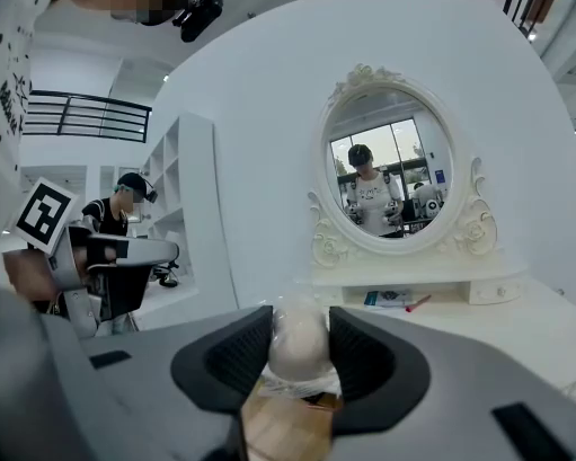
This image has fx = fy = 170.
The distance from the camera to the point at (240, 295) is 1.099 m.
Along the viewing axis, the point at (193, 160) lies beyond the point at (377, 289) by 0.412 m.
The range from the camera to the point at (364, 212) is 0.582 m.
The distance from the camera to the point at (192, 213) is 0.944 m.
The point at (362, 167) is at a depth of 0.573 m.
The distance from the camera to the point at (390, 222) comes out to 0.538 m.
